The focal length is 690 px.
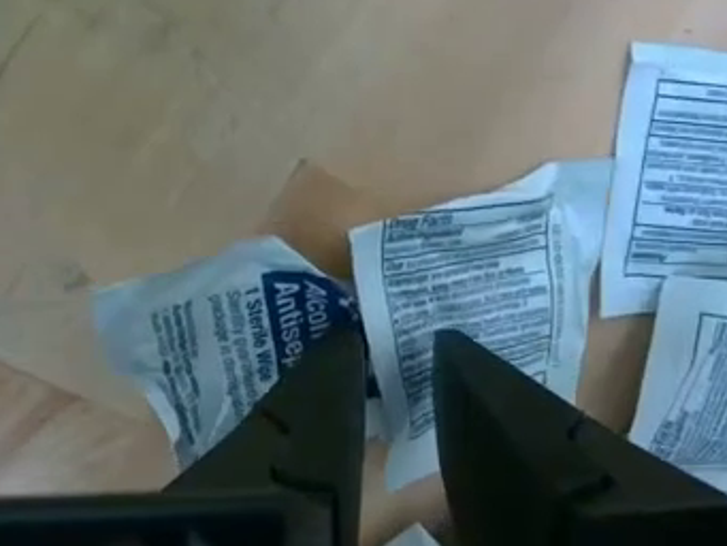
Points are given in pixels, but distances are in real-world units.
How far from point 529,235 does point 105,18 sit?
0.077 metres

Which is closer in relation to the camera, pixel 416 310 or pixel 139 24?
pixel 139 24

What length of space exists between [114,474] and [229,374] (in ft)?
0.081

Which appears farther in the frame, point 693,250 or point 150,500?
point 693,250

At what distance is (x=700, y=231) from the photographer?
0.430 feet

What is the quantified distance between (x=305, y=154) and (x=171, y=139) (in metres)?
0.020

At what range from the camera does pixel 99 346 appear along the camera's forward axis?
0.103 m

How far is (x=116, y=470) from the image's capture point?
11.0 centimetres

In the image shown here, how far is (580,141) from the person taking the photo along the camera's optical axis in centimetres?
12.2

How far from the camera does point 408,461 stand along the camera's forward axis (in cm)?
12.6

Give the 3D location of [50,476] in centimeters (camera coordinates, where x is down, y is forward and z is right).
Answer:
(3.1, 10.6, -4.8)

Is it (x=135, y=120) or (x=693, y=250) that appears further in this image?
(x=693, y=250)

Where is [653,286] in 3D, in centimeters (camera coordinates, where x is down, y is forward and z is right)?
(0.2, 13.3, 5.5)

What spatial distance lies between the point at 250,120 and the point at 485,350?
47mm

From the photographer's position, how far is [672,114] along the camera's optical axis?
0.407 ft

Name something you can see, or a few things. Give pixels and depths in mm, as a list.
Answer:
- printed sachet (476, 308): 120 mm

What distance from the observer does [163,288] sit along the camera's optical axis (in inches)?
4.09

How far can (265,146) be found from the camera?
0.337 ft
